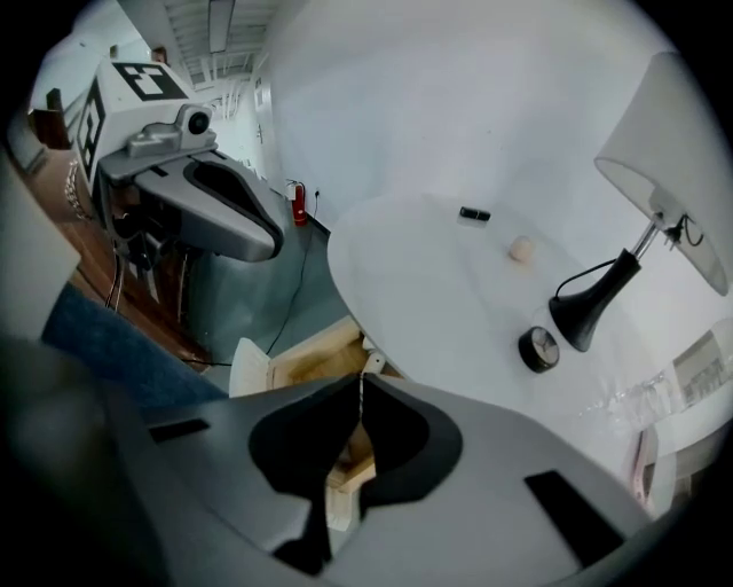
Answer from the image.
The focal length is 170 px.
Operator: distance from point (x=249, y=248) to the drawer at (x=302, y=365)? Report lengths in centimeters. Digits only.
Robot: 28.2
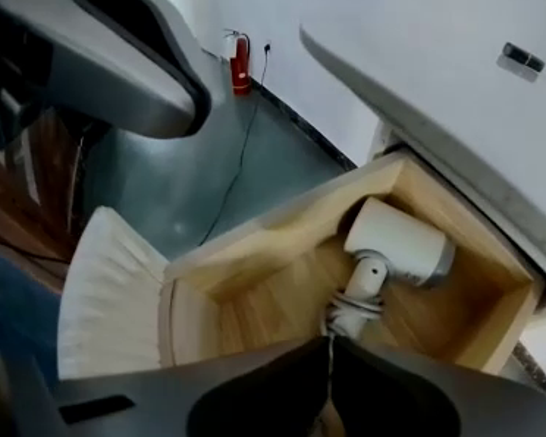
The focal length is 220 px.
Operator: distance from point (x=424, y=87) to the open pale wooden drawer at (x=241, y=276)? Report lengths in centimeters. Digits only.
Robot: 22.5
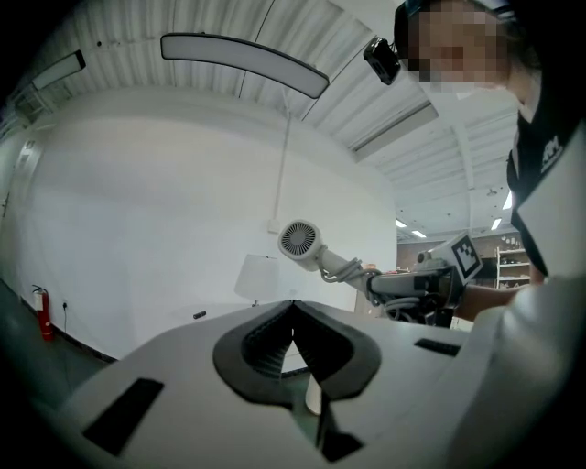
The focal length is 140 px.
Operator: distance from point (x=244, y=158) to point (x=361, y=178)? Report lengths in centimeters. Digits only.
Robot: 148.4
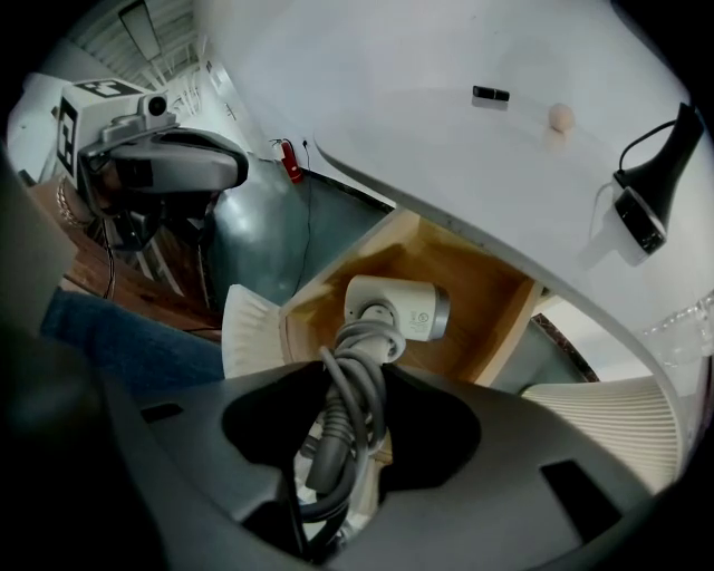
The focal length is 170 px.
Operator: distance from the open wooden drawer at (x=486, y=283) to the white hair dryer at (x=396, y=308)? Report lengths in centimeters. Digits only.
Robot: 22.0
